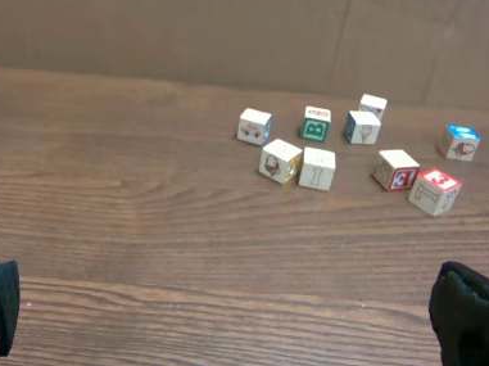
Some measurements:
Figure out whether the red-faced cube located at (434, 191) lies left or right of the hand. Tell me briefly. Easy: right.
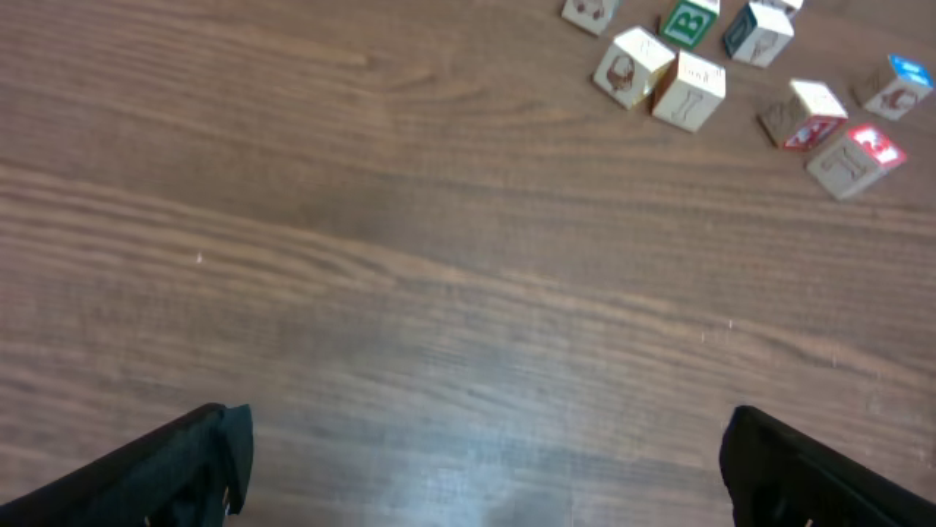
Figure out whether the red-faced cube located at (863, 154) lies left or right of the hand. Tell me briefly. Easy: right.
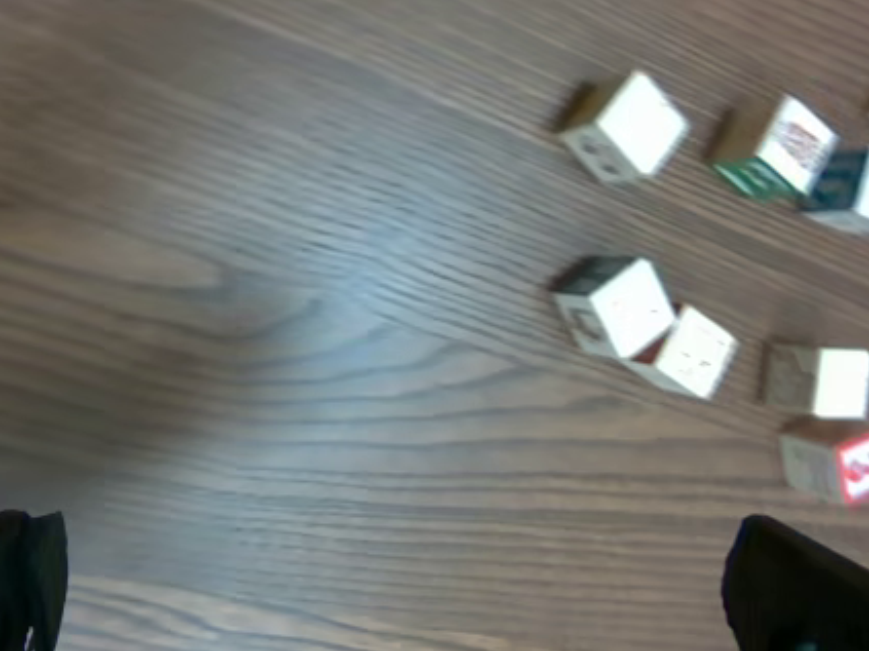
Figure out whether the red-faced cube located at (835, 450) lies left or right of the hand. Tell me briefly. Easy: right.
